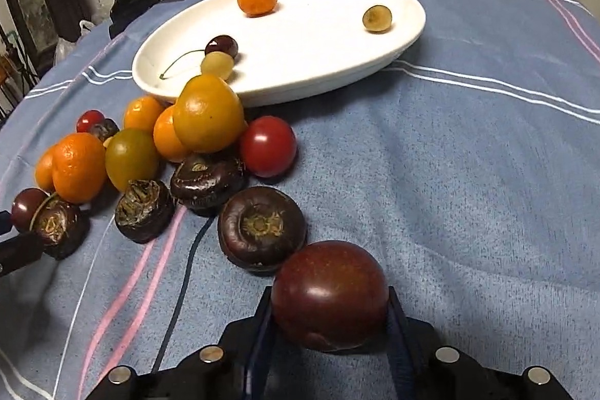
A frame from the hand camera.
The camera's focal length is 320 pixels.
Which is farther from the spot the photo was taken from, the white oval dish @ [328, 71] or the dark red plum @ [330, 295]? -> white oval dish
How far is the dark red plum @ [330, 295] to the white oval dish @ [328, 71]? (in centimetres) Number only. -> 12.2
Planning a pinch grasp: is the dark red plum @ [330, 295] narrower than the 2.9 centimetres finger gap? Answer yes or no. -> No
